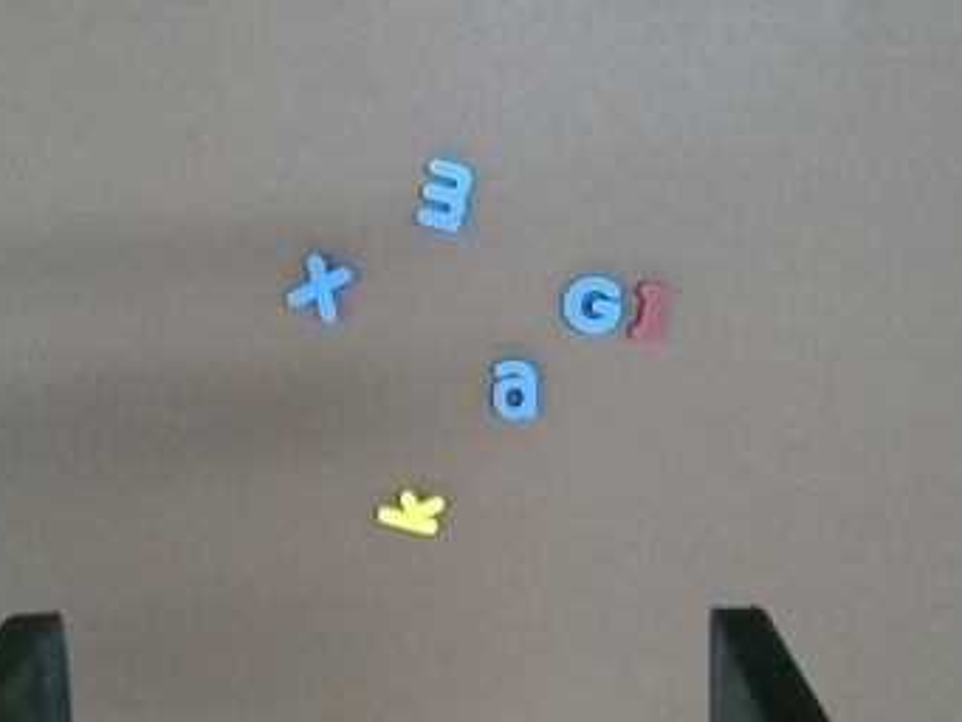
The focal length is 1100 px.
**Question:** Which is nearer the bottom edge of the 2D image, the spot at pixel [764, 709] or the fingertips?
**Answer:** the spot at pixel [764, 709]

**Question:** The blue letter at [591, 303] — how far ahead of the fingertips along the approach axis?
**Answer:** 43 cm

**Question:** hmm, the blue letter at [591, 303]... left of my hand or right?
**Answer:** right

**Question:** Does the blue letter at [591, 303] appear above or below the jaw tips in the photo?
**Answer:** above

